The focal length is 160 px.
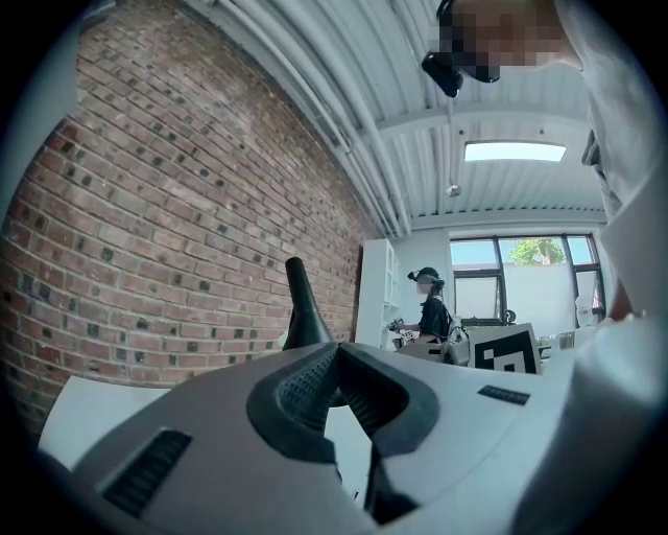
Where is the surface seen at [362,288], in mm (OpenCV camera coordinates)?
(275, 236, 1552)

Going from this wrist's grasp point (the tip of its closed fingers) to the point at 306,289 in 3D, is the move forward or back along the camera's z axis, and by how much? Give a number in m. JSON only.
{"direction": "forward", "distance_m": 0.206}

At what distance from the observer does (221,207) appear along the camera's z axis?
21.43 inches

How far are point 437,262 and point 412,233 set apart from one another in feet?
2.279

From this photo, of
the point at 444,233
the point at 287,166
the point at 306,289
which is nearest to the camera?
the point at 306,289

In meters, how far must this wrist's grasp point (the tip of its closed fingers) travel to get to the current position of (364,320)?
1.437

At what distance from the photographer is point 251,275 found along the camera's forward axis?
66.7 centimetres

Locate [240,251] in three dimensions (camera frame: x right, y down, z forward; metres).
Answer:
(-0.410, -0.061, 0.625)

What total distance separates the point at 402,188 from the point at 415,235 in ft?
3.089

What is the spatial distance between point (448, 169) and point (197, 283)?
2598 mm

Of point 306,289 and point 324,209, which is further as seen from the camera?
point 324,209

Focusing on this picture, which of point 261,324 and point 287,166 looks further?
point 287,166

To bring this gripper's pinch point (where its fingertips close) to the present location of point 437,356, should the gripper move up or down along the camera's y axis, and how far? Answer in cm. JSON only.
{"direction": "down", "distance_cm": 5.2}

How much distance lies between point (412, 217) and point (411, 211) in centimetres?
17.0

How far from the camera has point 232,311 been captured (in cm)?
58.0

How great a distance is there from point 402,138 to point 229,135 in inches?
65.53

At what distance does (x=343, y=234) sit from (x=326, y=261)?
0.400m

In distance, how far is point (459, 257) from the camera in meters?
2.394

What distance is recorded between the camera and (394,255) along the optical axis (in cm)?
186.0

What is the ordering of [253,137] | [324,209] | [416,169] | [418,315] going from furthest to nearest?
1. [418,315]
2. [416,169]
3. [324,209]
4. [253,137]

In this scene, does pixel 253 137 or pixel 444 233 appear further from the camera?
pixel 444 233

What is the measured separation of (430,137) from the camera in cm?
127.1

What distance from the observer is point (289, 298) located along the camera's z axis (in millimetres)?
861

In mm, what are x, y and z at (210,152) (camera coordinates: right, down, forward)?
(-518, -471, 467)

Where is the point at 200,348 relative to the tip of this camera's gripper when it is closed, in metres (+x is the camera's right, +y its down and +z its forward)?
(-0.515, 0.261, 0.339)

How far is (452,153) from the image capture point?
4.437 ft

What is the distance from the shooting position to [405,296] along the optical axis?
2.397 m
